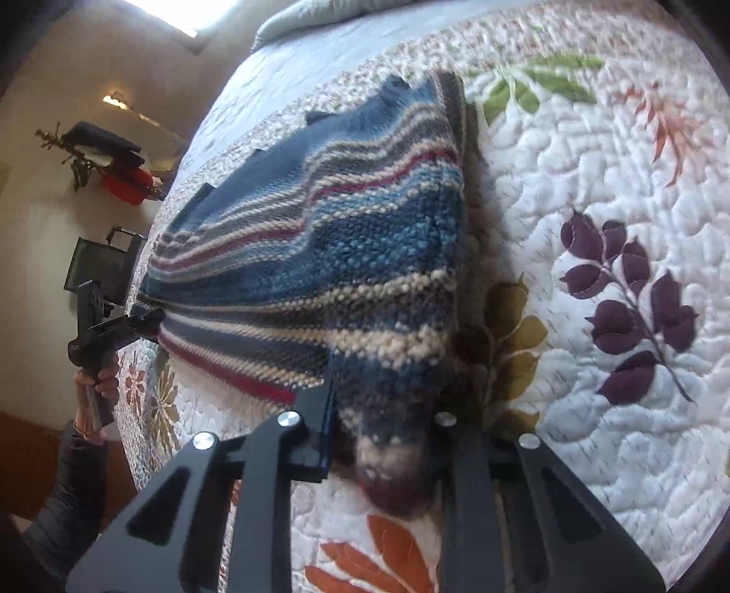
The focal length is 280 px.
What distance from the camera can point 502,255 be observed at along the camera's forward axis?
12.3cm

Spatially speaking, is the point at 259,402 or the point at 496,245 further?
the point at 259,402

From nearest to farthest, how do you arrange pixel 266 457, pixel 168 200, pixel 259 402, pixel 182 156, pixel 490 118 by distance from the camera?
pixel 266 457 < pixel 490 118 < pixel 259 402 < pixel 168 200 < pixel 182 156

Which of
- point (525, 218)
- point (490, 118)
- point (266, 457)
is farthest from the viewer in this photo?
point (490, 118)

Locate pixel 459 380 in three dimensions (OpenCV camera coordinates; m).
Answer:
(0.041, 0.036, 0.116)

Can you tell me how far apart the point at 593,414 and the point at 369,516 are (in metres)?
0.121

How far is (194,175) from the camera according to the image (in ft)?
1.970

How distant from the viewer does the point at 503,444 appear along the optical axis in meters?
0.070

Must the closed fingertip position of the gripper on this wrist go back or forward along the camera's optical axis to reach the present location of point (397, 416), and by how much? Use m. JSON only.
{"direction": "back", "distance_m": 0.046}

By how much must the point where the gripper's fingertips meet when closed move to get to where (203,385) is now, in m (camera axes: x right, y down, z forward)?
(-0.173, 0.054, 0.119)

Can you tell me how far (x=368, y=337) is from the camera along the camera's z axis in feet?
0.309

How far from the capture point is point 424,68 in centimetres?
21.0

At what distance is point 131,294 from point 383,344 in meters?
0.955

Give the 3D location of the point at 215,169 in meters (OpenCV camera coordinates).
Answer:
(-0.332, -0.284, 0.498)

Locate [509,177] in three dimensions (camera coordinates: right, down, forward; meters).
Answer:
(0.079, -0.068, 0.131)

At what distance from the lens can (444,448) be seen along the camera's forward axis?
0.241ft

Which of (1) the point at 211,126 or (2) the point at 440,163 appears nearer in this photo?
(2) the point at 440,163

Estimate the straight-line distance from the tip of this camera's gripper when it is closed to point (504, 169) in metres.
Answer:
0.135

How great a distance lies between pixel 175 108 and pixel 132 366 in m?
2.445

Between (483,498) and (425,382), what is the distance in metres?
0.041

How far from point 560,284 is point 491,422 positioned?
0.222ft

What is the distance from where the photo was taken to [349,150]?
0.446ft

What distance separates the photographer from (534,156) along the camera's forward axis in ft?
0.402

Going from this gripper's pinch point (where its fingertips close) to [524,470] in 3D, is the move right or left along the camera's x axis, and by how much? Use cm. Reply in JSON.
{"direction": "right", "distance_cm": 4.2}

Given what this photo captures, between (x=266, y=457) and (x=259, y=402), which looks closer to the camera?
(x=266, y=457)

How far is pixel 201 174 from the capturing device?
1.819ft
